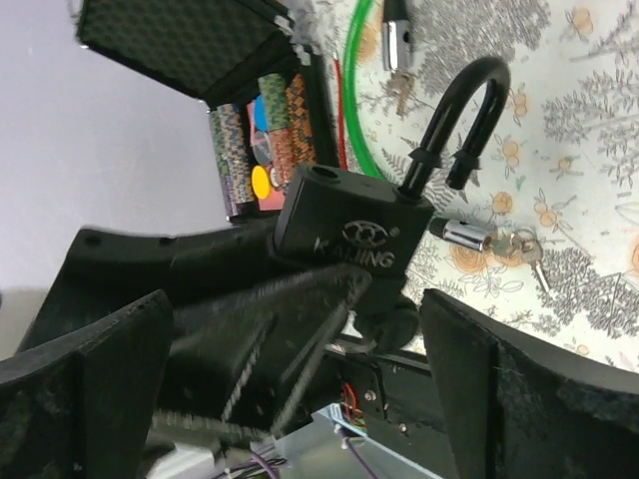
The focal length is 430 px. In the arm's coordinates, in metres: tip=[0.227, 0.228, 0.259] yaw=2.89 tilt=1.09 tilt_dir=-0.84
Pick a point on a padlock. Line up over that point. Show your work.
Padlock: at (355, 234)
Where the gripper would land: (297, 296)
Error right in the picture ≈ 0.001 m
Error up in the picture ≈ 0.019 m
Picture right, in the arm's axes = (cos(yaw), sin(yaw)) = (cos(2.89), sin(2.89)) = (-0.969, 0.249)
Picture up, in the arm's axes = (-sin(yaw), cos(yaw)) = (-0.249, -0.969)
Move = error right × picture right + error up × picture up = 0.001 × (-0.969, 0.249) + 0.019 × (-0.249, -0.969) = (-0.006, -0.018) m
New position = tip + move = (0.227, 0.228) + (-0.006, -0.018) = (0.221, 0.210) m
Distance to move = √((-0.006)² + (-0.018)²) = 0.019 m
Lined up before moving (within 0.02 m)? 0.019 < 0.02, so yes
